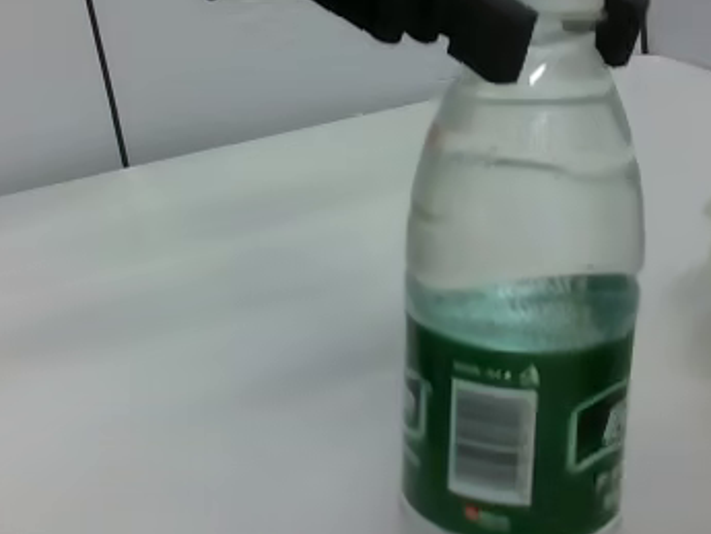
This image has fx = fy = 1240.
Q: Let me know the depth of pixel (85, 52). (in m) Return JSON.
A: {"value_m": 0.846}
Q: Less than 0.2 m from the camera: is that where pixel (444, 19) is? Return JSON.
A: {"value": false}
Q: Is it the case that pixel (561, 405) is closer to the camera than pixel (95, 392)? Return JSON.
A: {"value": true}
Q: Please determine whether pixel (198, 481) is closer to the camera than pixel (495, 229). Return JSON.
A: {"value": false}
